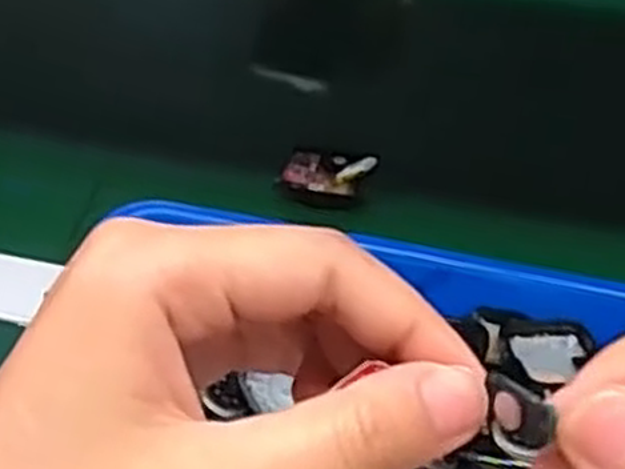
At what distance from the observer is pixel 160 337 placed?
6.95 inches

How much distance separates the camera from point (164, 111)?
1.649 m

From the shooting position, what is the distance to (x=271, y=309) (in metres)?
0.188

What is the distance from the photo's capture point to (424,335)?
19.3cm

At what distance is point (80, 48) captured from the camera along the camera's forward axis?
1.561 metres

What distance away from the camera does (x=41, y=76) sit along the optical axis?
1583mm

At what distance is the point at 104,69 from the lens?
158.8cm

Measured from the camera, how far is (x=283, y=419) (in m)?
0.178

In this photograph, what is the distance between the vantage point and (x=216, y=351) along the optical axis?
9.54 inches

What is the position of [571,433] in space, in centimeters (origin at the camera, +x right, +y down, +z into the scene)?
(4.3, 3.4, 17.7)
